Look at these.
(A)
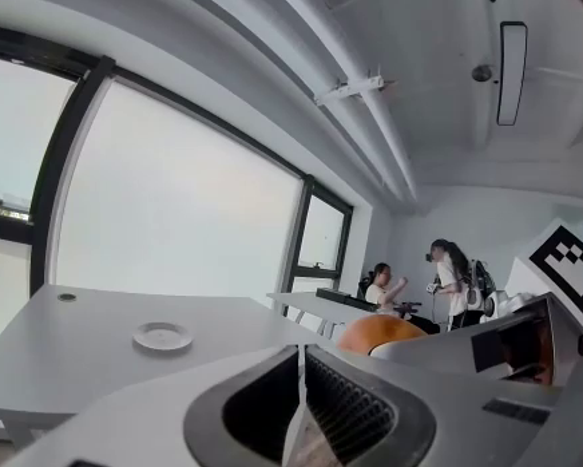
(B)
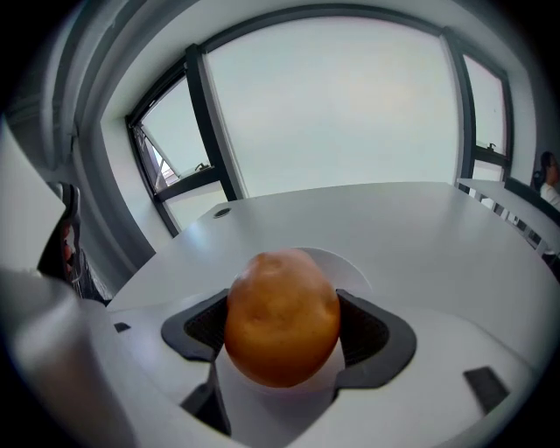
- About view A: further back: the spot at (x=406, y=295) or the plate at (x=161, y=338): the spot at (x=406, y=295)
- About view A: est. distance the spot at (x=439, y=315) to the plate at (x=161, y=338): 307 centimeters
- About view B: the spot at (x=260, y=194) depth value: 87 centimeters
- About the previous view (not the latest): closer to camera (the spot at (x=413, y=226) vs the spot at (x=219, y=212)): the spot at (x=219, y=212)
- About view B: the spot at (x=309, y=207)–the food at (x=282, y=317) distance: 27 centimeters
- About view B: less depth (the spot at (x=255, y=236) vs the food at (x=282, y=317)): the food at (x=282, y=317)
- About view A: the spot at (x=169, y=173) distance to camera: 104 centimeters
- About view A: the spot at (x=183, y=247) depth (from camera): 114 centimeters
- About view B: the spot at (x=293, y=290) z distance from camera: 6 centimeters
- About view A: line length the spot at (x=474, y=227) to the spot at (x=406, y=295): 136 centimeters
